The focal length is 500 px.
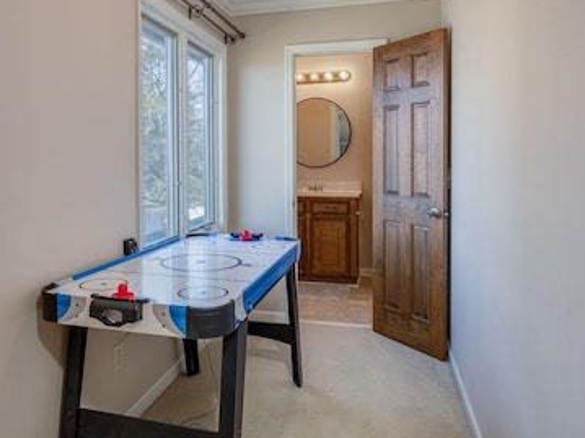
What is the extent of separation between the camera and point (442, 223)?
131 inches

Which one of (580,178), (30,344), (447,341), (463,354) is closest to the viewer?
(580,178)

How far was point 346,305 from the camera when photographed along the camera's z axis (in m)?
4.58

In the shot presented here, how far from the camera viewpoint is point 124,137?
7.35 feet

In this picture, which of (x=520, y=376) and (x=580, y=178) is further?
(x=520, y=376)

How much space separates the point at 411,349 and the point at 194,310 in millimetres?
2389

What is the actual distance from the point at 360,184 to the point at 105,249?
149 inches

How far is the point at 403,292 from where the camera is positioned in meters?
3.67

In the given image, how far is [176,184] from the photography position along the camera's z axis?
9.67ft

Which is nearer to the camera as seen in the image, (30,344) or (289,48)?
(30,344)

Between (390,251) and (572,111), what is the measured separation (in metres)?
2.56

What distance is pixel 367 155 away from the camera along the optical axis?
5528 millimetres

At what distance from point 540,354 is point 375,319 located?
2389mm

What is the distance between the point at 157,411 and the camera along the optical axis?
2.55 metres

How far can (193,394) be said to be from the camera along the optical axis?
9.07ft

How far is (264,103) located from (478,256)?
2.01 meters

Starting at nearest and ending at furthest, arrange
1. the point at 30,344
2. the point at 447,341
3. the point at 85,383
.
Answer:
1. the point at 30,344
2. the point at 85,383
3. the point at 447,341

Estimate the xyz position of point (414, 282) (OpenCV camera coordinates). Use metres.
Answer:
(0.80, 0.41, 3.58)

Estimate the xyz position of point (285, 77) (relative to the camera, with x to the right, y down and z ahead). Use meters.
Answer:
(-0.06, -1.10, 3.79)

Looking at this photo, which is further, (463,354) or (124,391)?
(463,354)

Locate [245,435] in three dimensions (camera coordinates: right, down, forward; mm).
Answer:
(-235, 997, 2400)

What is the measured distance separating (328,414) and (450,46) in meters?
2.28

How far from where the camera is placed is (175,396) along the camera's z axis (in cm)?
273
